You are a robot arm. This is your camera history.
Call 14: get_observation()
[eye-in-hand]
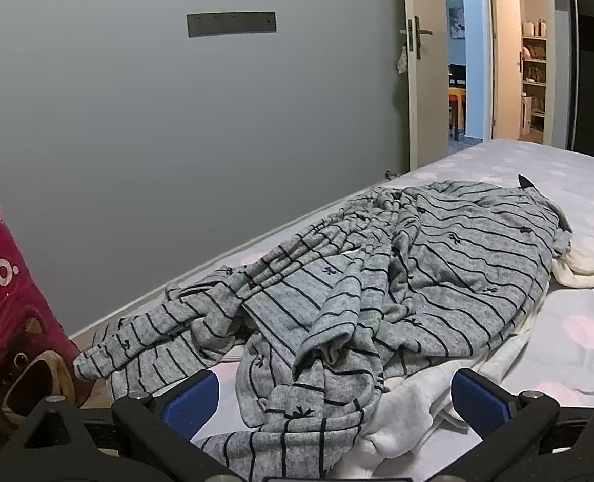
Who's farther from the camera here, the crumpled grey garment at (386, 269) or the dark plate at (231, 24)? the dark plate
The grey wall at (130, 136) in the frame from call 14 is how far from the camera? 1.29 m
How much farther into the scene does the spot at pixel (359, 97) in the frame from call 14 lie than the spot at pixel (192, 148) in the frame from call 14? 0.52 m
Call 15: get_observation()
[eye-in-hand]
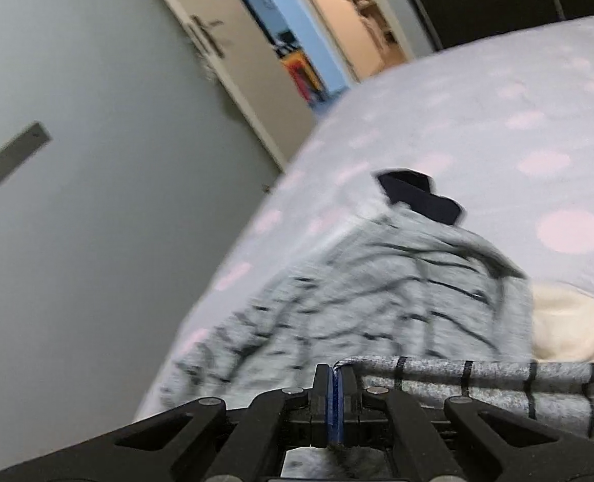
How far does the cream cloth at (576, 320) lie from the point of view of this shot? 0.22 m
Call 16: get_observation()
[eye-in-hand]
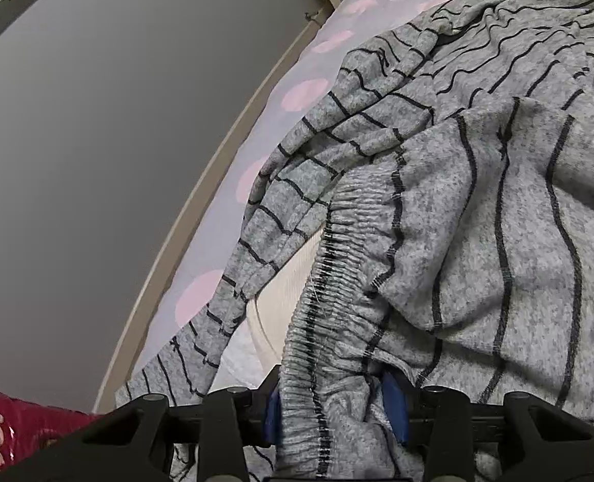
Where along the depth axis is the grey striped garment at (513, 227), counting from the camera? 0.13 m
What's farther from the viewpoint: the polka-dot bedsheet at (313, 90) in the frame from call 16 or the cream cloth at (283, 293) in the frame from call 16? the polka-dot bedsheet
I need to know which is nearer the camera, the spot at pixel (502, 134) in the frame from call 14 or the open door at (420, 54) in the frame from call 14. the open door at (420, 54) in the frame from call 14
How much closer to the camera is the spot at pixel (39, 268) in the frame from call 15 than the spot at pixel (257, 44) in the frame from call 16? 0.47 m
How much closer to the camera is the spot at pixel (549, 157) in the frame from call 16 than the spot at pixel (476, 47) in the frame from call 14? 3.01 m
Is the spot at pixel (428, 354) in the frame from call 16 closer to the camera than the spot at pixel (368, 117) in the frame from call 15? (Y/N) Y
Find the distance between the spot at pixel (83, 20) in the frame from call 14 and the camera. 1.02 m
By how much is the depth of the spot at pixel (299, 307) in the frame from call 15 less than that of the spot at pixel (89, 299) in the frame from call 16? 0.85 m
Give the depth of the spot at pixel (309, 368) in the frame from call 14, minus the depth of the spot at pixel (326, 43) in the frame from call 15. -2.82 m
